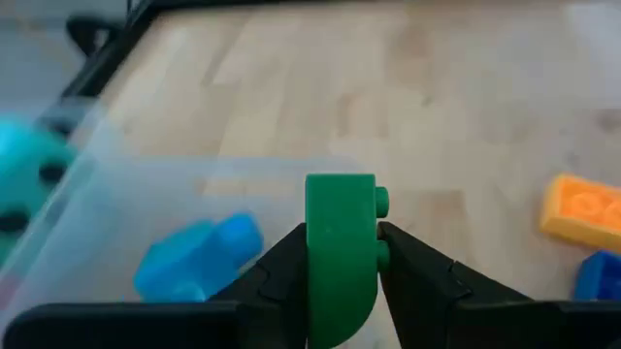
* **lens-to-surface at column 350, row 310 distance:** 0.085 metres.
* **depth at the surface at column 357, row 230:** 0.088 metres.
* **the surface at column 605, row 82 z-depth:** 0.258 metres.
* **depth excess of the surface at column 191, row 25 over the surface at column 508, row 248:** 0.205 metres.
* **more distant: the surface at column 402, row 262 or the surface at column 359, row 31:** The surface at column 359, row 31.
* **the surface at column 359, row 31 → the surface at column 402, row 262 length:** 0.320 metres.
